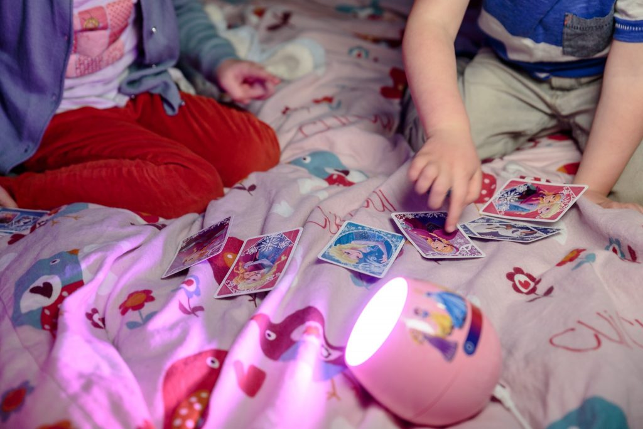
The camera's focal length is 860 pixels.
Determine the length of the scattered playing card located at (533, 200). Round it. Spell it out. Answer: eight centimetres
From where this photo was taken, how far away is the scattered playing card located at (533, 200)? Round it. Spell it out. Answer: seventy-two centimetres
